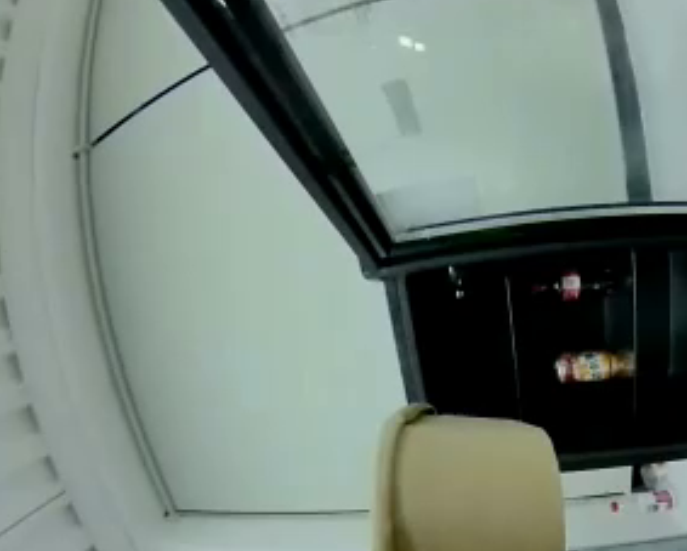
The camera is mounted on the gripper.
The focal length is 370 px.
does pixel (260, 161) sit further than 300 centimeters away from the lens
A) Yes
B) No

B

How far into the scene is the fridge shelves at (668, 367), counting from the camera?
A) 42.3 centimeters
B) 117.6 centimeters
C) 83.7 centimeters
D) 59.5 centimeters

D

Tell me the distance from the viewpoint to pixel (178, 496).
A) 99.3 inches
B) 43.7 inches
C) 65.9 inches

C

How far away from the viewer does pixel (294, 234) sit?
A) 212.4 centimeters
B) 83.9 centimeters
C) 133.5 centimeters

C

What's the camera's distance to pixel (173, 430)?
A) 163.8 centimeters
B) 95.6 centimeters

A

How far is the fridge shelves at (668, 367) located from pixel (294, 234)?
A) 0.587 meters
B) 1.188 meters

B

